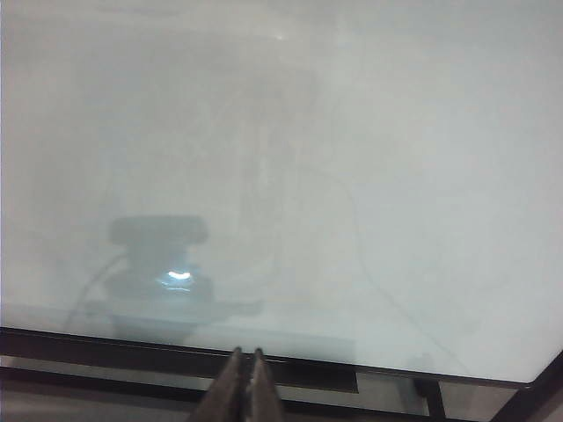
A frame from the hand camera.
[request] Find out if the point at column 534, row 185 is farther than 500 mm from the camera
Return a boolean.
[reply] false
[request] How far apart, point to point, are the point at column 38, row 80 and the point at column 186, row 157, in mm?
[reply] about 113 mm
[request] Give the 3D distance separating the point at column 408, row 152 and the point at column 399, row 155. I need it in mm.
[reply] about 7 mm
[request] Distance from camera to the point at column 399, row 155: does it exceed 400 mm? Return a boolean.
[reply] false
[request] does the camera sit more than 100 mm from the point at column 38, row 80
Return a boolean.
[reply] true
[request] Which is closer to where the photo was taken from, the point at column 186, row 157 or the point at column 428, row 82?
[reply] the point at column 428, row 82
